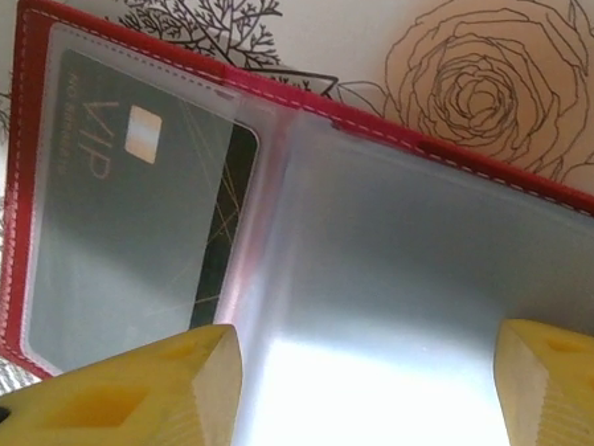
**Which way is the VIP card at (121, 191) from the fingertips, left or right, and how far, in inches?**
Left: 2.2 inches.

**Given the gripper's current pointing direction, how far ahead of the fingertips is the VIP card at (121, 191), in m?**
0.033 meters.

